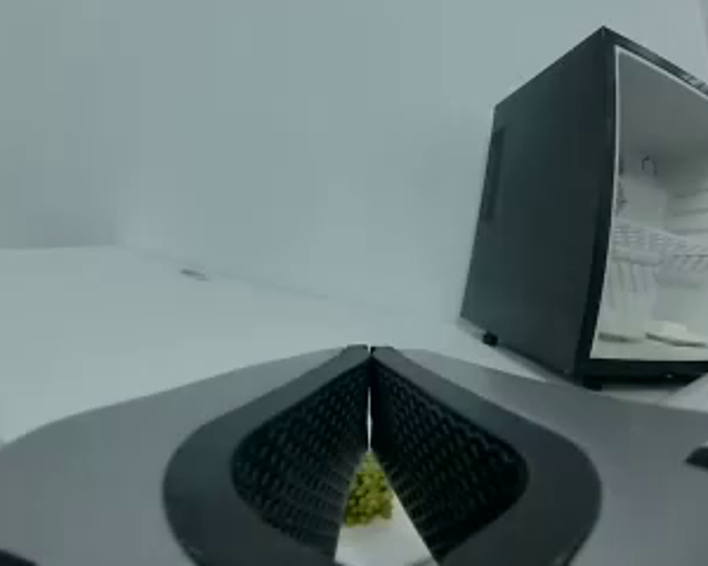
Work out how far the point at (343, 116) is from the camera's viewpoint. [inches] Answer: around 27 inches
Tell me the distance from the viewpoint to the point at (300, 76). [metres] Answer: around 0.67 metres
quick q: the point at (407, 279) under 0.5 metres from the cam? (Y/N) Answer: N
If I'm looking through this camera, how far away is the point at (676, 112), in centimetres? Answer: around 43 centimetres
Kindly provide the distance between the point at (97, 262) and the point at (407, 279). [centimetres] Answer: around 56 centimetres
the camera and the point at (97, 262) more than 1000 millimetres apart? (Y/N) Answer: N
